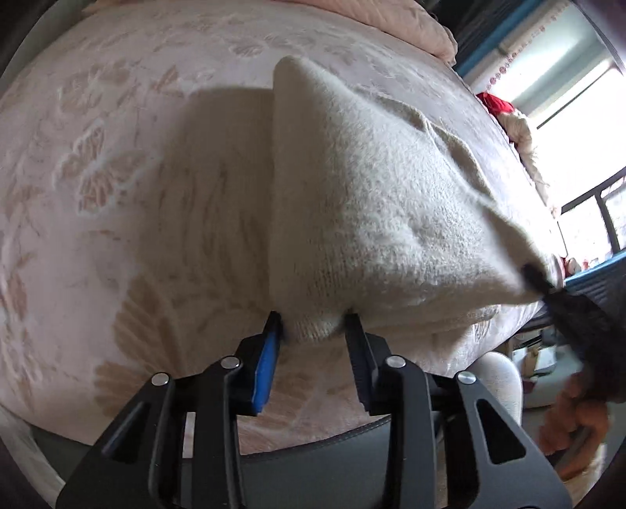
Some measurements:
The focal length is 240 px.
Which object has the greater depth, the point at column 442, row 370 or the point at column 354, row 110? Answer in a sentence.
Of the pair the point at column 442, row 370 and the point at column 354, row 110, the one farther out is the point at column 442, row 370.
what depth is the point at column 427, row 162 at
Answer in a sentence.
The camera is separated from the point at column 427, row 162 by 6.6 inches.
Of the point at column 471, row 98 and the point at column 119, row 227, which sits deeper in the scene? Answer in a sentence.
Of the point at column 471, row 98 and the point at column 119, row 227, the more remote from the camera is the point at column 471, row 98.
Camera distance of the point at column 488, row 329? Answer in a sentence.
Measured from the camera, the point at column 488, row 329 is 9.2 inches away.
